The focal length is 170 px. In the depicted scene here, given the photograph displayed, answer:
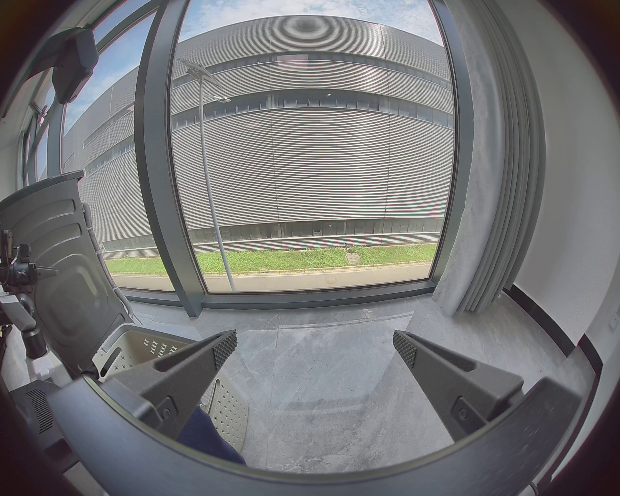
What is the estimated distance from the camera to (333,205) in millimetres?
763

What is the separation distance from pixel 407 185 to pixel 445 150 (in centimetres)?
31.7

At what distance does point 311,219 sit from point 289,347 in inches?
23.10

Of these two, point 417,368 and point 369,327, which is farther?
point 369,327

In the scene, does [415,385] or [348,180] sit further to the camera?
[348,180]

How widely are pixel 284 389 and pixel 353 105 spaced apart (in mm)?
1158

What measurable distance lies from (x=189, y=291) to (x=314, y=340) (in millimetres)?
682

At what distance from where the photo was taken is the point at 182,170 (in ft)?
2.07

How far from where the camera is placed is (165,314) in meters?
0.79

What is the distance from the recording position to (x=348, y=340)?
2.263 feet

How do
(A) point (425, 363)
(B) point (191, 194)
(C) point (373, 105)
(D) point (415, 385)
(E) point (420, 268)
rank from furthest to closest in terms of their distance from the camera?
1. (E) point (420, 268)
2. (B) point (191, 194)
3. (C) point (373, 105)
4. (D) point (415, 385)
5. (A) point (425, 363)

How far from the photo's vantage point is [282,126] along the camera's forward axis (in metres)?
0.60

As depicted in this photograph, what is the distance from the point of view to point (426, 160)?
68.1cm

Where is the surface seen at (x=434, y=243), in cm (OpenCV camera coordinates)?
(76.4, -2.5, 89.0)

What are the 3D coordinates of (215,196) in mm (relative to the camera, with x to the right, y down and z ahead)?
(-444, -240, 704)

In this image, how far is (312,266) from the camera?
897 millimetres

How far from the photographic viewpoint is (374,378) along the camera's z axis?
0.51 meters

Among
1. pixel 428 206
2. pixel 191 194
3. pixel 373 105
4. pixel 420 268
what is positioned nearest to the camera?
pixel 373 105

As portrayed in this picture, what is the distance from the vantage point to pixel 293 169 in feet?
2.24

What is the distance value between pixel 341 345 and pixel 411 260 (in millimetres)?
647

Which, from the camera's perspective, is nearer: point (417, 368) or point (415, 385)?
point (417, 368)

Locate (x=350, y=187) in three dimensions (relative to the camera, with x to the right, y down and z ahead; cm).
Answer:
(18.4, -27.6, 73.0)

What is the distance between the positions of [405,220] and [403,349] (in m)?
0.88
